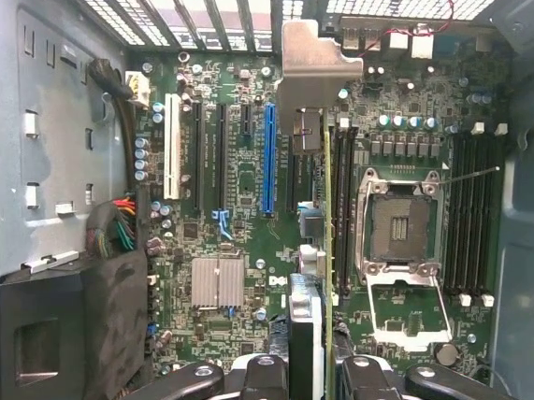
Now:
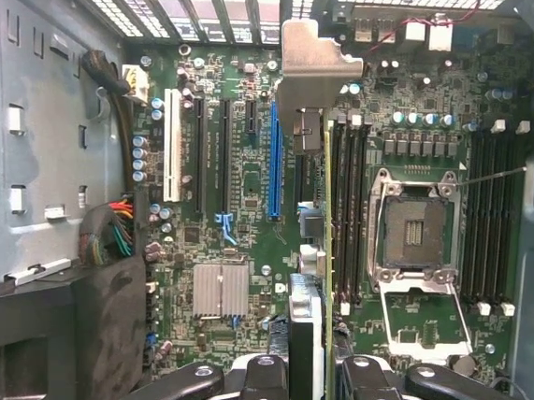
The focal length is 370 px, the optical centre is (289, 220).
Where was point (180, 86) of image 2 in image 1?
[179, 91]
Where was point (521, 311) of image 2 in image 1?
[500, 303]
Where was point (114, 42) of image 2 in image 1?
[118, 50]
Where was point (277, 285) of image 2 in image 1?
[270, 278]
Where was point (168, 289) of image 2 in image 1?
[168, 281]
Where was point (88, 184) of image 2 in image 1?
[94, 182]
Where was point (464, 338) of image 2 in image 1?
[445, 327]
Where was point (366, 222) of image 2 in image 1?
[354, 219]
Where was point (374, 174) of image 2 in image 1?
[362, 173]
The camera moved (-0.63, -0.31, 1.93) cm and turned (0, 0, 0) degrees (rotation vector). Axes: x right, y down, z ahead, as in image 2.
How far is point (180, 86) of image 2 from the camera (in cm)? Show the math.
Same point in image 1: (179, 91)
Lens distortion: small
With the camera's turn undone = (179, 91) rotated by (0, 0, 0) degrees = (179, 91)
Parallax in y = 91 - 86 = 5 px, too small to triangulate
Depth ≈ 29.2 cm
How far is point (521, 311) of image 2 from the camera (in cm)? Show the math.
Same point in image 1: (500, 303)
Lens distortion: small
With the camera's turn undone = (500, 303) rotated by (0, 0, 0) degrees = (500, 303)
Parallax in x = 500 - 521 = -21 px
Pixels from centre = 500 - 289 = 211 px
Depth = (focal length · move right - pixels from centre · move ahead) / parallax = (370 · (-0.63) - 211 · 1.93) / (-21) = (-233.1 - 407.23) / (-21) = -640.33 / (-21) = 30.5 cm
